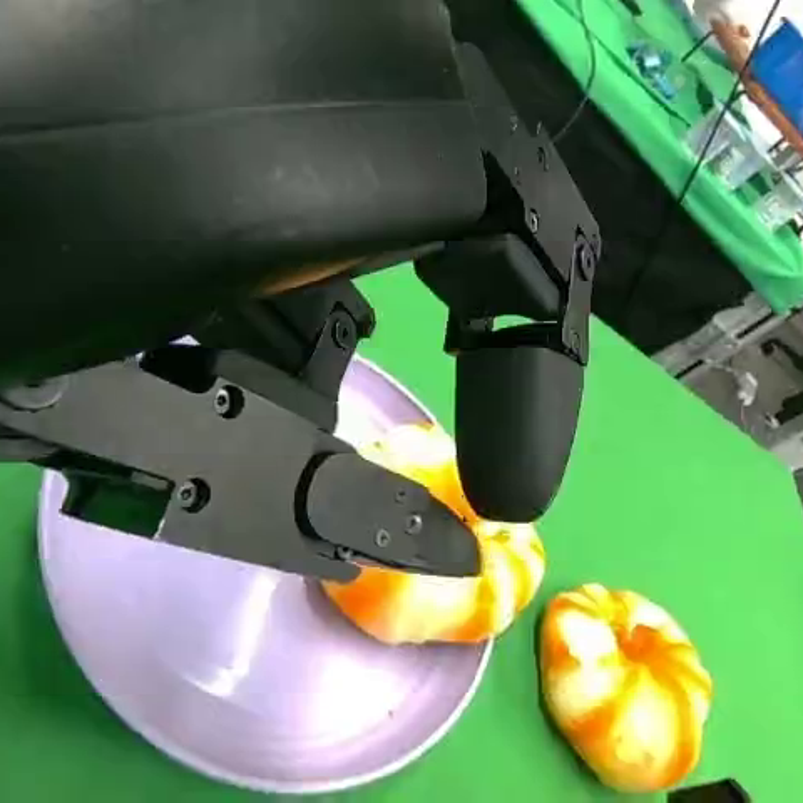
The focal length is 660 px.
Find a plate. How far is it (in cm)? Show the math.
Location: (258, 671)
Edges: (48, 591), (434, 743)
Span in pixels = sqrt((434 - 48)^2 + (743 - 591)^2) = 415 px
Real span: about 14.7 cm
Distance from the camera = focal length * real span / span in pixels = 660 * 14.7 / 415 = 23.4 cm
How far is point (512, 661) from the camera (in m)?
0.336
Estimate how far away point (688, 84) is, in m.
1.037
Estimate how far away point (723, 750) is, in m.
0.405
